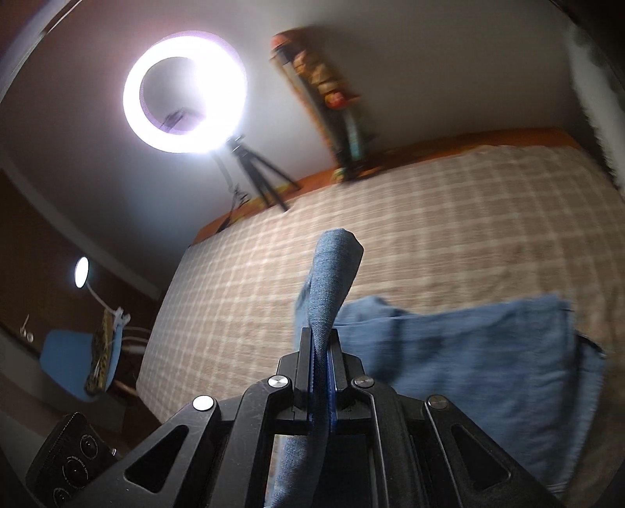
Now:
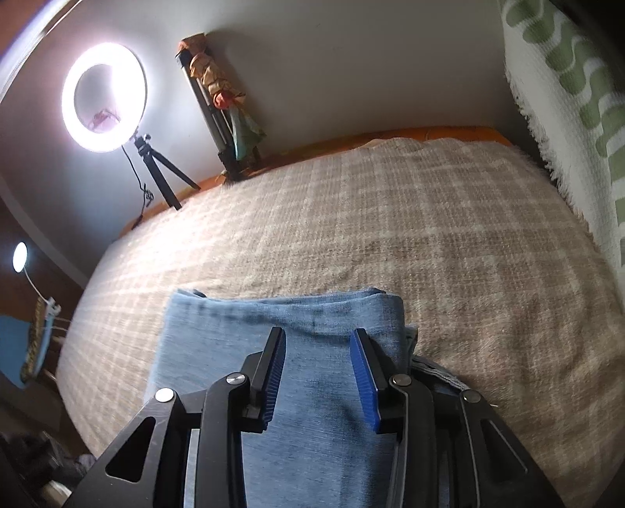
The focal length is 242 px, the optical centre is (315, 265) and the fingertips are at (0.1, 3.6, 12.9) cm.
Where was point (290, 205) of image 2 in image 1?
[434, 208]
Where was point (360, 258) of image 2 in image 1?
[513, 260]
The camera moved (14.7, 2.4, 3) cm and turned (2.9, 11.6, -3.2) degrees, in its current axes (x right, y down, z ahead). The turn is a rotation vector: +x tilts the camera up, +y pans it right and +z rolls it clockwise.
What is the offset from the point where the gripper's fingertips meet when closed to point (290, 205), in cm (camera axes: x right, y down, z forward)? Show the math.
Same point in image 1: (434, 208)
Lens distortion: too large to triangulate
Depth by eye: about 32.9 cm
Right of the camera: about -3.4 cm
Down from the camera: about -8.4 cm
Offset = (right, down, depth) - fingertips = (-3.4, -8.4, 32.9) - (0.1, 3.6, 12.9) = (-3.5, -12.0, 20.0) cm
Would the fingertips close on that exact spot? no
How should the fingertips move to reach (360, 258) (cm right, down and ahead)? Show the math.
Same point in image 1: (513, 260)
Lens distortion: too large to triangulate
Depth by eye: about 23.4 cm
Right of the camera = (x - centre x) * depth / focal length = (360 - 315) * 23.4 / 242 = 4.4 cm
Down from the camera = (y - centre y) * depth / focal length = (258 - 265) * 23.4 / 242 = -0.7 cm
Offset = (right, down, depth) - fingertips = (4.4, -0.7, 23.4) - (0.1, 3.6, 12.9) = (4.3, -4.3, 10.5) cm
Would the fingertips close on that exact spot? no
